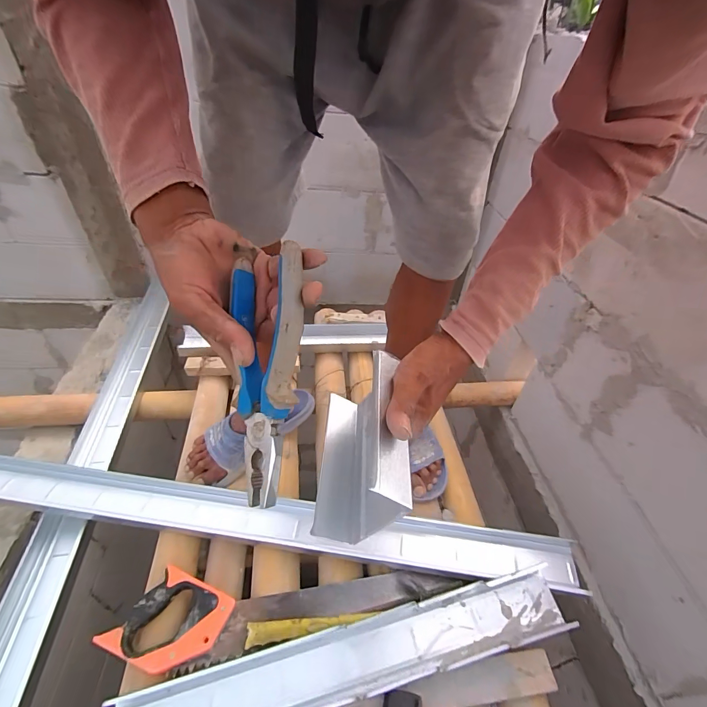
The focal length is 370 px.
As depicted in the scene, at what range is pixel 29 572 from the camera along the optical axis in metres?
0.60

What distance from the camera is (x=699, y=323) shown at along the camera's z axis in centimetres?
50.9

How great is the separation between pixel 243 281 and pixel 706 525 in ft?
2.23

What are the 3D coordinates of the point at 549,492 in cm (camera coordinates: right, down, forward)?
(45.2, 31.9, 82.4)

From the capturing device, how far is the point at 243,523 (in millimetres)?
631

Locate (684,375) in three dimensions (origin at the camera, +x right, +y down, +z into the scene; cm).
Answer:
(49.3, 3.3, 52.9)

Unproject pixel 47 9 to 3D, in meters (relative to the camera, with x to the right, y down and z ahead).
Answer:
(-0.220, -0.248, 0.276)

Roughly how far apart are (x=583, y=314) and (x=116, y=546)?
1.29m

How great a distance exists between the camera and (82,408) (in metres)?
0.86

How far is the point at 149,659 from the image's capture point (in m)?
0.48

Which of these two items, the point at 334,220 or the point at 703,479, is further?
the point at 334,220

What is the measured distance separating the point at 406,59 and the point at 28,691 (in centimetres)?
90.6

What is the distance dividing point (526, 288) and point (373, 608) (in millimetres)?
503

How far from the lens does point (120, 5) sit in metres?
0.28

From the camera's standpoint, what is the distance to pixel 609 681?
0.63 m

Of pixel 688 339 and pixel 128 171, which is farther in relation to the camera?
pixel 688 339

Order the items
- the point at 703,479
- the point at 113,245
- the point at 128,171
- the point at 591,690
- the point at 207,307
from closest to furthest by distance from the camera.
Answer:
1. the point at 207,307
2. the point at 128,171
3. the point at 703,479
4. the point at 591,690
5. the point at 113,245

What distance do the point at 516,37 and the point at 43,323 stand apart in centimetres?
149.5

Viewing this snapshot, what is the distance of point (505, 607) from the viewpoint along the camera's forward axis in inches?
20.23

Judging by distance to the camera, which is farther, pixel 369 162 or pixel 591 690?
pixel 369 162

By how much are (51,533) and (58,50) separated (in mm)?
719

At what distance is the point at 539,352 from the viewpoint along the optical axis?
879 millimetres

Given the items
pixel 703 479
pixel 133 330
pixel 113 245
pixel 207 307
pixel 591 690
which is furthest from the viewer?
pixel 113 245
